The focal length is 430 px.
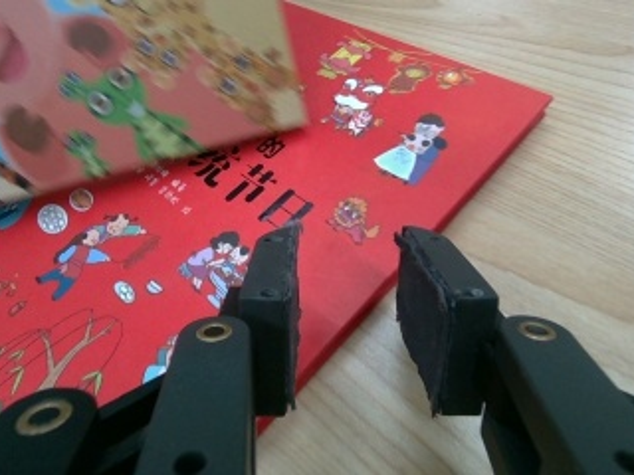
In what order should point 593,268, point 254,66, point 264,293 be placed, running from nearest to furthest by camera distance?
point 264,293 < point 593,268 < point 254,66

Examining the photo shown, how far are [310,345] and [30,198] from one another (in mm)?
127

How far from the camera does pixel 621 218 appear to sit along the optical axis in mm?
129

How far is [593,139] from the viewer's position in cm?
14.6

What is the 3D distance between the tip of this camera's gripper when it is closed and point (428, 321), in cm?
3.8

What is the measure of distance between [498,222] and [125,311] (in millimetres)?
118

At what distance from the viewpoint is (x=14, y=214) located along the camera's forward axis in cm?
16.1

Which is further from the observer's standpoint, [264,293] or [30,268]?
[30,268]

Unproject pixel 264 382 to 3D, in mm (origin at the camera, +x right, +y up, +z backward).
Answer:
(-9, -25, -72)

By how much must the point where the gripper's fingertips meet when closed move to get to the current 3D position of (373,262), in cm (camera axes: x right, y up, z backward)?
(0.8, -0.1, -1.2)

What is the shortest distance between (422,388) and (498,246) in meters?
0.050

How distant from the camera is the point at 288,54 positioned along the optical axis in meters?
0.152

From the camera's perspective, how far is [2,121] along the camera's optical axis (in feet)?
0.466

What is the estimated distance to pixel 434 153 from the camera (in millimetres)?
142

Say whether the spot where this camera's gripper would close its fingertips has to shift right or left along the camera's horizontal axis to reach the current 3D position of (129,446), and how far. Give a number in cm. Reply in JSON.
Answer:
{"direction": "left", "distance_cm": 3.4}

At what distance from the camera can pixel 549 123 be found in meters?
0.153

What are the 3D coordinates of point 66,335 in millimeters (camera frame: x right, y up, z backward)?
(-75, -29, -128)

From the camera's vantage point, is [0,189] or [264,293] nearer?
[264,293]

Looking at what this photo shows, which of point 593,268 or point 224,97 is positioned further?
point 224,97

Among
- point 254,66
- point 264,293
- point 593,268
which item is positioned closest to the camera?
point 264,293

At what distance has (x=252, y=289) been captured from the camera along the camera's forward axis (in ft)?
0.229

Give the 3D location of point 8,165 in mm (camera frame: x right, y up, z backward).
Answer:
(-106, 25, -146)

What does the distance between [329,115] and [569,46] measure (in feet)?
0.338

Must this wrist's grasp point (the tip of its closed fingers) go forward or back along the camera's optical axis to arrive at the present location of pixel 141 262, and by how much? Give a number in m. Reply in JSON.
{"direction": "forward", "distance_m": 0.026}

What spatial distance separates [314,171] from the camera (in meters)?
0.147

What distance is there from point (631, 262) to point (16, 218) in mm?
205

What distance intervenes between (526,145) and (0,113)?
7.02 inches
